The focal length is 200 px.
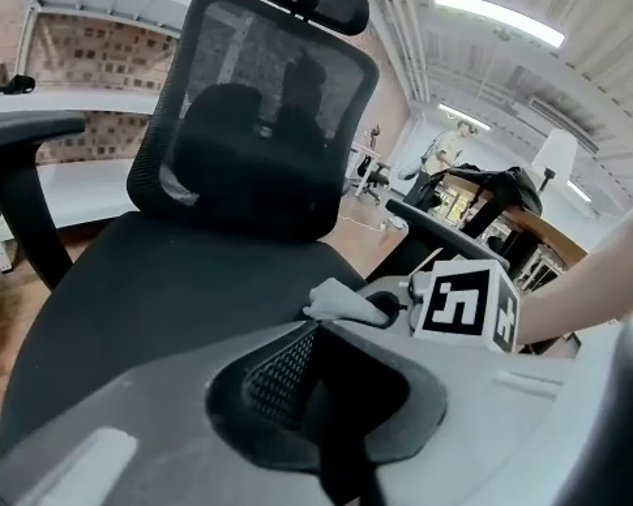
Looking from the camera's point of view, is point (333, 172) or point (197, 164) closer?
point (197, 164)

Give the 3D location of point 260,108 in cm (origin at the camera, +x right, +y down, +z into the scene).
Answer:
(-11.7, -29.4, 33.3)

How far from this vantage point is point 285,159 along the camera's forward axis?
1.284ft

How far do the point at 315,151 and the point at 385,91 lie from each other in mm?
3834

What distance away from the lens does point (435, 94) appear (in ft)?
10.796

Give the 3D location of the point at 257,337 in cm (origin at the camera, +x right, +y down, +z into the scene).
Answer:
(-2.8, 4.2, 9.2)

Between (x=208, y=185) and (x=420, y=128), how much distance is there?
5.300 meters

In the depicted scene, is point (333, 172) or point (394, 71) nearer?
point (333, 172)

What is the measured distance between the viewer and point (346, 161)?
0.454 metres

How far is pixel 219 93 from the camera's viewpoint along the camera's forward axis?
286mm

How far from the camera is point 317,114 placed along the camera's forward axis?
389mm

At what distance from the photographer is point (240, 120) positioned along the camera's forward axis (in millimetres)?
324

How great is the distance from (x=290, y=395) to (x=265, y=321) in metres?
0.164

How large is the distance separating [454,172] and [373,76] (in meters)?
0.383

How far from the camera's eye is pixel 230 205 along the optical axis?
387mm

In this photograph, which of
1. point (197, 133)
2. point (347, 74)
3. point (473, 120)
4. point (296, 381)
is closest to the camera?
point (296, 381)

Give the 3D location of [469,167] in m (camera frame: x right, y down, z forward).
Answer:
(0.512, -0.271, 0.521)

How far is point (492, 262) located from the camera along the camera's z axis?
0.119 metres

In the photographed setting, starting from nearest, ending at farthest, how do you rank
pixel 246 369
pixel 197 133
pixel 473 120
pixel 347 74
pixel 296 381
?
pixel 246 369, pixel 296 381, pixel 197 133, pixel 347 74, pixel 473 120

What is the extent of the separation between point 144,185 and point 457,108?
17.807 ft

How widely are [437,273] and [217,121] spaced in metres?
0.428

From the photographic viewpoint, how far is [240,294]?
26.5 cm
